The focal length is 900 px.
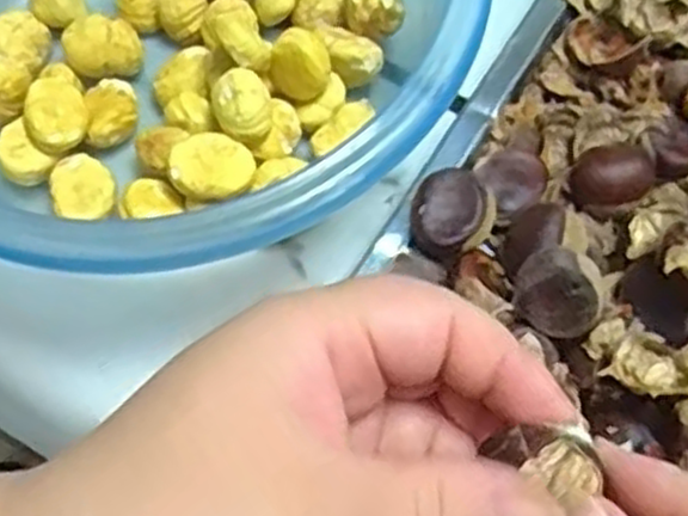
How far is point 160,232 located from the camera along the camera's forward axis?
249 mm

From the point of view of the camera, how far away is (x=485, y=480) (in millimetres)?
190

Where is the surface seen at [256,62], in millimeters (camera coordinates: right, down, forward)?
(-31, -69, 316)

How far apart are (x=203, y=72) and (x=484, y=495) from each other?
21.1 cm

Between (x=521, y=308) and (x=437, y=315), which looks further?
(x=521, y=308)

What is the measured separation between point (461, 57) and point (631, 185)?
0.269 feet

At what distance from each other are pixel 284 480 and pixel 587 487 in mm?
68

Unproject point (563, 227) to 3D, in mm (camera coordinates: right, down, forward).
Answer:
(71, -10, 292)

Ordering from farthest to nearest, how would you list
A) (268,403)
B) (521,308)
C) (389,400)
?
1. (521,308)
2. (389,400)
3. (268,403)

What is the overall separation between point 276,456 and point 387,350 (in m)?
0.04

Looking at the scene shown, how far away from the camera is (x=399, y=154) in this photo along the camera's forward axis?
262 mm

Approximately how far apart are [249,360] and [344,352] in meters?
0.02

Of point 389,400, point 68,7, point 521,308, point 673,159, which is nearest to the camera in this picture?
point 389,400

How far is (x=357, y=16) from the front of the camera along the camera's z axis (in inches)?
13.38

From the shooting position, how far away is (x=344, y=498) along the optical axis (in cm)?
18.8

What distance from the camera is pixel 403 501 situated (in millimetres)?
188

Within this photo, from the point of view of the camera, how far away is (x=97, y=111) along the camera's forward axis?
334 mm

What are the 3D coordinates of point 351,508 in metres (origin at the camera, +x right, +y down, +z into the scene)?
(0.002, 0.052, 0.187)

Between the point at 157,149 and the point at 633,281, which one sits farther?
the point at 157,149

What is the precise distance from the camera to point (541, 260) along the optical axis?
10.96 inches

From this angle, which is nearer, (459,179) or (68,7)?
(459,179)

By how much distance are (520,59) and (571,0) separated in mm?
32

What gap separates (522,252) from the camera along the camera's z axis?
0.945 ft
